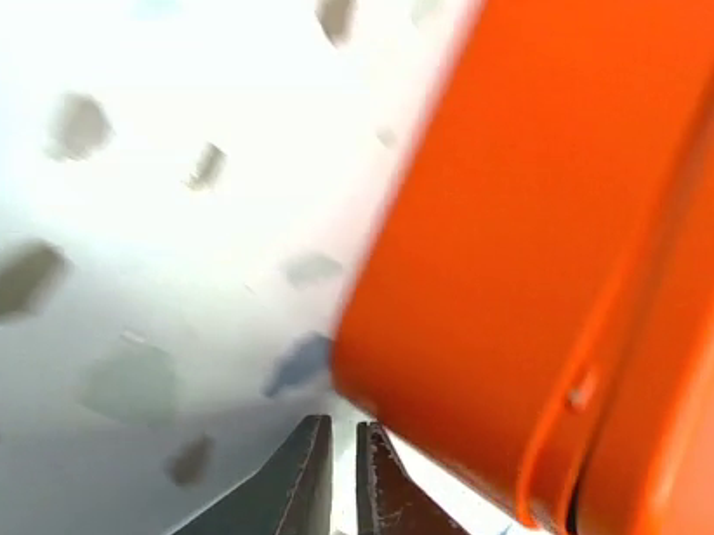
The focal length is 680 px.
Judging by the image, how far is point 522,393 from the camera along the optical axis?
0.385 ft

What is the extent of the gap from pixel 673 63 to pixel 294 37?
0.065 metres

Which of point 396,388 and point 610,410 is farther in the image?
point 396,388

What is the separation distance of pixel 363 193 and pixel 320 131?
0.018 meters

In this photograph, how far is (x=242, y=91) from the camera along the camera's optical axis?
11.3 cm

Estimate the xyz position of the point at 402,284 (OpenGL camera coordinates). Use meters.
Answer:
(0.009, -0.003, -0.138)

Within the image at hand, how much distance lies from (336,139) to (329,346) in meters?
0.045

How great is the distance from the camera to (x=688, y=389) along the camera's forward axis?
10.3 centimetres

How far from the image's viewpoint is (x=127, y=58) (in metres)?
0.099

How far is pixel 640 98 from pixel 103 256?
9.3cm

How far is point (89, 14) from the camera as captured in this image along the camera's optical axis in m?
0.093

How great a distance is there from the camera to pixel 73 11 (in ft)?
0.302

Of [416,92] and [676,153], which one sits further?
[416,92]

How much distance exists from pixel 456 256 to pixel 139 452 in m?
0.070

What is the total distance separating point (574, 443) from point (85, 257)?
0.084m

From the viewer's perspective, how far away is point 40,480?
11.1cm

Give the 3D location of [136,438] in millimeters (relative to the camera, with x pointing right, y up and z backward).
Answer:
(-40, -31, -121)

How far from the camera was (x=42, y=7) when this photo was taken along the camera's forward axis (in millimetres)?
89

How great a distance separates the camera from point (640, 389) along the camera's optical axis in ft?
0.351

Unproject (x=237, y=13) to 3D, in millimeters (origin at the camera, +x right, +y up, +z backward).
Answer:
(-18, 39, -108)

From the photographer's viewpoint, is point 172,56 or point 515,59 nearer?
point 172,56
